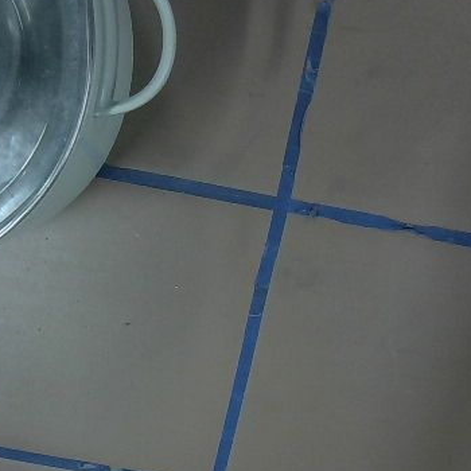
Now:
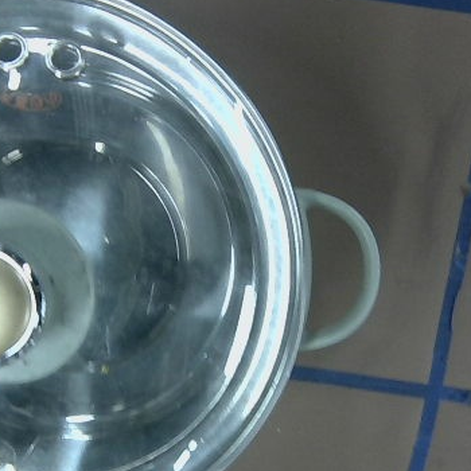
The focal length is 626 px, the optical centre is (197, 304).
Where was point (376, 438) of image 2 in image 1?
[228, 246]
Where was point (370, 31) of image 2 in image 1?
out of view
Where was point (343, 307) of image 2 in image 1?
[199, 117]
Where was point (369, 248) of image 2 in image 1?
[163, 17]
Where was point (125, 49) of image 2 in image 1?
out of view
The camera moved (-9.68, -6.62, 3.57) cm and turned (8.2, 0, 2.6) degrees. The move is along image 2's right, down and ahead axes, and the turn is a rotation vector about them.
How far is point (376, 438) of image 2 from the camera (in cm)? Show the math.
Match in image 1: (228, 246)
Lens distortion: small
With the camera's turn undone = (228, 246) rotated by (-8.2, 0, -2.6) degrees = (227, 334)
Shift in x = 227 - 376 = -149 px
Pixels from centre = 227 - 197 = 30 px
Depth = (focal length * move right - pixels from centre * move ahead) / shift = (626 * (-9.68) - 30 * 3.57) / (-149) = (-6059.68 - 107.1) / (-149) = -6166.78 / (-149) = 41.4 cm
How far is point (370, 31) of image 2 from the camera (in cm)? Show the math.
Match in image 1: out of view, so can't triangulate
Depth ≈ 37.3 cm
